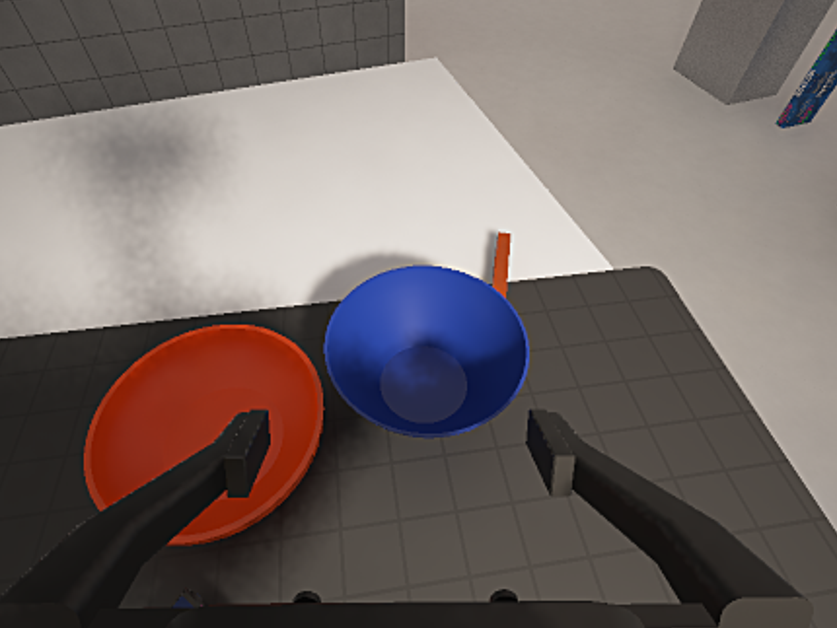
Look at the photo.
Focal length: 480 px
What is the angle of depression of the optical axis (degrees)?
53
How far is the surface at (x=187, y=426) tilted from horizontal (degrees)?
0
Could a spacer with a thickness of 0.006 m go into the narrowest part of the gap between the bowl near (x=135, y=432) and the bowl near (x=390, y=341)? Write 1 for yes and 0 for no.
1
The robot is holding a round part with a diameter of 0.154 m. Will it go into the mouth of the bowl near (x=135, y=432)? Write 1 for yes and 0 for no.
0
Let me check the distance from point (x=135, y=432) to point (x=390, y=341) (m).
0.135
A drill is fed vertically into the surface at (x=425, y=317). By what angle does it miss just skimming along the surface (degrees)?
33
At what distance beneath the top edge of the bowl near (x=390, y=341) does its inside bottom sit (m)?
0.041
